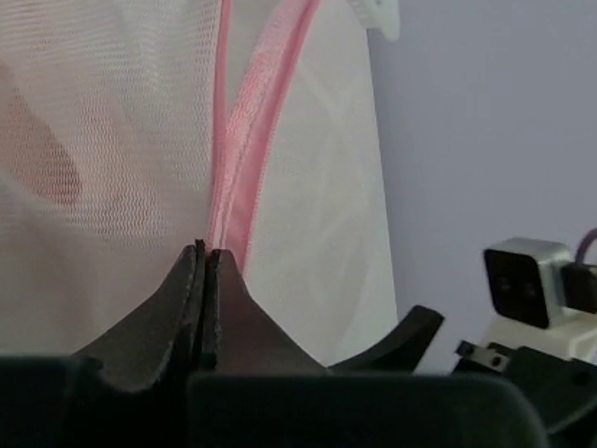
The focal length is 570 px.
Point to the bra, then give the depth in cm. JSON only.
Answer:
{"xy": [42, 151], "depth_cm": 16.6}

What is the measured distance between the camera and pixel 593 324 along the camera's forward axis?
0.30m

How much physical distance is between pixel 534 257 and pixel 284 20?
0.20m

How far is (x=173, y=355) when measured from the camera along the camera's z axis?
0.08 metres

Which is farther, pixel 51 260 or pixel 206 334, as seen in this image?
pixel 51 260

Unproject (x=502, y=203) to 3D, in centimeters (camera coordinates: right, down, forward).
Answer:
(26.5, -2.8, 77.0)

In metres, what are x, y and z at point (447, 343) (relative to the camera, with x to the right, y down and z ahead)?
(0.195, 0.157, 0.782)

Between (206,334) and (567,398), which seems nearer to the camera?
(206,334)

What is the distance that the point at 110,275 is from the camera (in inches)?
6.44

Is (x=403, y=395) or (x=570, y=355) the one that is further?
(x=570, y=355)

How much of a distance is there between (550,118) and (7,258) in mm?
723

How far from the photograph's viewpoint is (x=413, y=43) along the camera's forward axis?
836 millimetres

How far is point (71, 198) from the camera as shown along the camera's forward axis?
16.1 centimetres

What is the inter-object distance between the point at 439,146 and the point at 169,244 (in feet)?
2.31

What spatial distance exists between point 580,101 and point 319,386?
2.643 feet

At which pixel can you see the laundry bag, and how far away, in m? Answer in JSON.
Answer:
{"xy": [61, 173], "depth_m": 0.163}

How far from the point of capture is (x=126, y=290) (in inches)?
6.44

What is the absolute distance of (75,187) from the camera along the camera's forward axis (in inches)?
6.32

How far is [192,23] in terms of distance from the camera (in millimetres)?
153
